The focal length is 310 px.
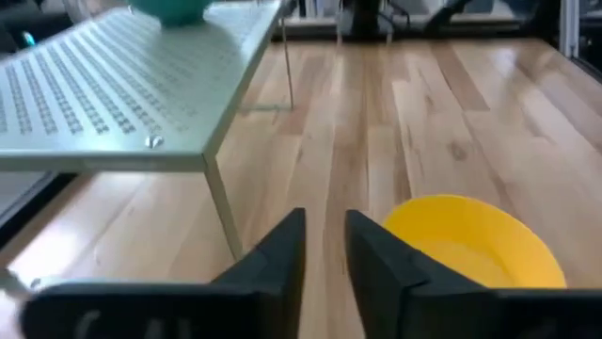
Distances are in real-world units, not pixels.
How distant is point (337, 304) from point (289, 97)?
361mm

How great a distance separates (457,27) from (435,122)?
1.298 ft

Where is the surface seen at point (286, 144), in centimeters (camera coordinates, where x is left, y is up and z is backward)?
(2.3, 3.8, -41.8)

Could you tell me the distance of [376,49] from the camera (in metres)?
0.661

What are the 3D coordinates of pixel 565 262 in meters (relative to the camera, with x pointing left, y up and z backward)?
(-0.229, -0.078, -0.263)

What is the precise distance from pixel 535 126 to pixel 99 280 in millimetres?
551

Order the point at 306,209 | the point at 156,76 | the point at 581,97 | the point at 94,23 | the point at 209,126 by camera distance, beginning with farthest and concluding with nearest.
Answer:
the point at 581,97 → the point at 94,23 → the point at 306,209 → the point at 156,76 → the point at 209,126

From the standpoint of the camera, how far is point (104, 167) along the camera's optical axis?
0.151m

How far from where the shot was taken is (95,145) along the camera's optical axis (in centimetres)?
16.0

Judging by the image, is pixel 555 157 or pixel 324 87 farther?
pixel 324 87

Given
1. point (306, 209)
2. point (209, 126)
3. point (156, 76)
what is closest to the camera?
point (209, 126)

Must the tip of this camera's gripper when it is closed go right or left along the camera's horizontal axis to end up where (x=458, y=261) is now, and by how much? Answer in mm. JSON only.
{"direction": "right", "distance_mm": 120}

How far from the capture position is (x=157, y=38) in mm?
312

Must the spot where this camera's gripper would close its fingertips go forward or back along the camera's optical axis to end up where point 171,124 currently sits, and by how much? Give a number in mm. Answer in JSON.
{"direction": "forward", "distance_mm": 65}

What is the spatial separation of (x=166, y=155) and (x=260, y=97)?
394 mm

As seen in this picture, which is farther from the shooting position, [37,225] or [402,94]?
[402,94]

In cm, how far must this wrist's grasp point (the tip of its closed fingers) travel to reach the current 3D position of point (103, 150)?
12.6

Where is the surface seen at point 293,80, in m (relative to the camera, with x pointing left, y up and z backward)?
(0.020, 0.170, -0.566)

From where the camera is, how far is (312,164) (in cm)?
38.3

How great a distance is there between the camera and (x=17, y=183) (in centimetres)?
37.9

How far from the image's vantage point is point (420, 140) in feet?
1.328

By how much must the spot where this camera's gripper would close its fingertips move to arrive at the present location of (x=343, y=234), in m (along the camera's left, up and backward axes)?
(-0.030, -0.042, -0.191)

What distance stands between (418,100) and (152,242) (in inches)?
16.73

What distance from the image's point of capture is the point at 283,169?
0.379 meters

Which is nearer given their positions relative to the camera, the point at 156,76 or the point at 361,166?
the point at 156,76

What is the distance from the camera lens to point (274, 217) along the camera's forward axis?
0.323 meters

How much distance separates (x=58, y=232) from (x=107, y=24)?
0.253m
